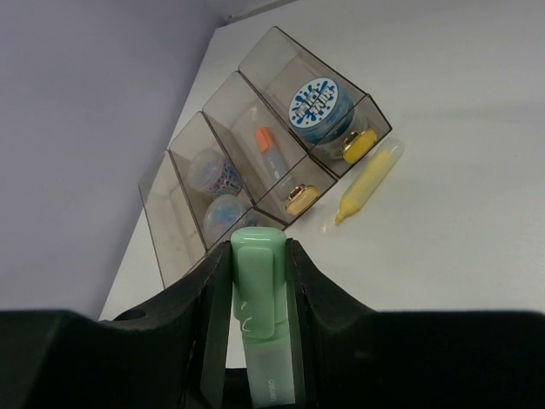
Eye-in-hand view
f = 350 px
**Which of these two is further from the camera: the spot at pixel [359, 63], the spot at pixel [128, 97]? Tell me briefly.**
Farther: the spot at pixel [128, 97]

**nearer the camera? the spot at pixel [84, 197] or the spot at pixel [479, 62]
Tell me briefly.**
The spot at pixel [479, 62] is closer to the camera.

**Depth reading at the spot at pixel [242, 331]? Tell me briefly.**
15.2 cm.

